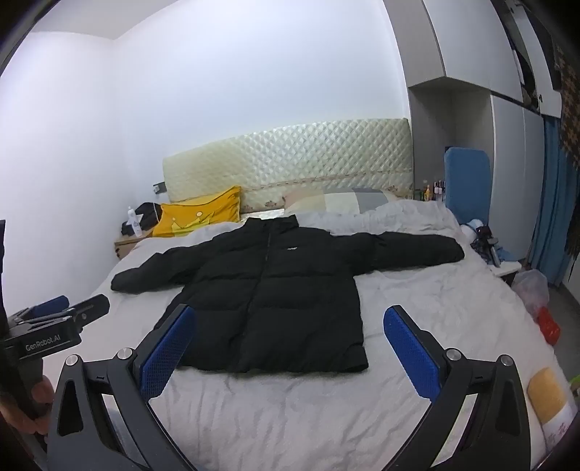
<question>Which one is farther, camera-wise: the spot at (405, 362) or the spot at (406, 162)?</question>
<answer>The spot at (406, 162).</answer>
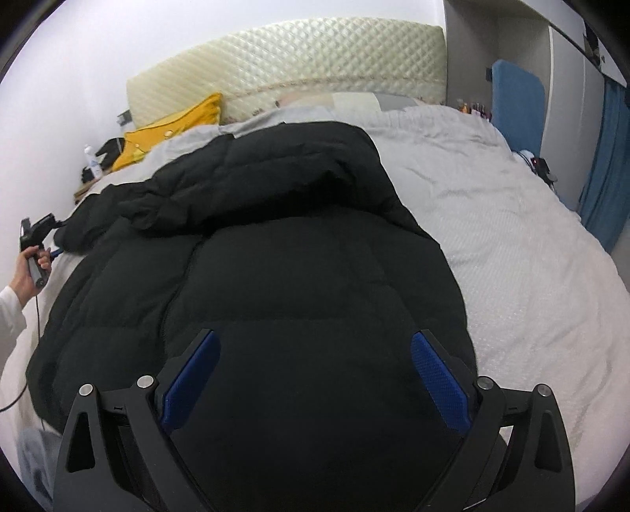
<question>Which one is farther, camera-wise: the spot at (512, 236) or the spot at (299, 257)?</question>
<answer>The spot at (512, 236).</answer>
